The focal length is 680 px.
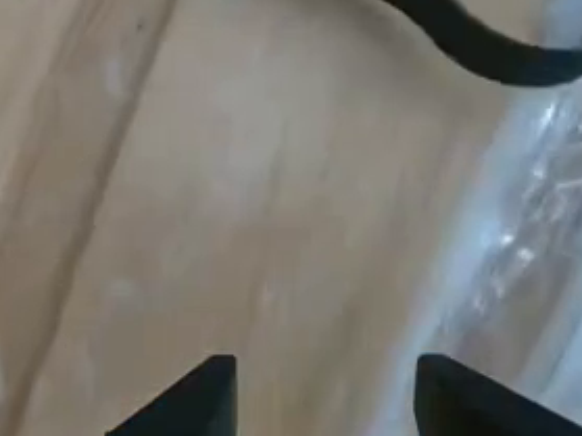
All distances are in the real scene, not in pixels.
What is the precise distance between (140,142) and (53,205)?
20mm

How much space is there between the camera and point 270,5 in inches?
5.28

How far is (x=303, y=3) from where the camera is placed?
0.135 metres

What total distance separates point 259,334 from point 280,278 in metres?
0.012

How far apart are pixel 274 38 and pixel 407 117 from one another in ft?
0.099

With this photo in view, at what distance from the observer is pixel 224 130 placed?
132 millimetres

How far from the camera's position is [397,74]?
5.36 inches

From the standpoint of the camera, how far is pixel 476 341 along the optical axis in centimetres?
13.5

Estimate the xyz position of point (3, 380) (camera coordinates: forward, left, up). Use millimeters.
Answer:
(124, 55, -31)

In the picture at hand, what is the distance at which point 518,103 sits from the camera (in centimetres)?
13.8

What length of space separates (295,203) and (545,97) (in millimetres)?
55

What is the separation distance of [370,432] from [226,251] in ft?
0.150

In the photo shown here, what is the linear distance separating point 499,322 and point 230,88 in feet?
0.231

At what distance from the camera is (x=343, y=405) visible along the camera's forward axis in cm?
13.1

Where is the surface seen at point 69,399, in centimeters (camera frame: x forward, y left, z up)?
(12.5, 4.2, -3.5)

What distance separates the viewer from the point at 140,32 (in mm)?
131

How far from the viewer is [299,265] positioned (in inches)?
5.19

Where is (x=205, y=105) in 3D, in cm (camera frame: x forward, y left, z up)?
(13.1, 1.7, 2.1)
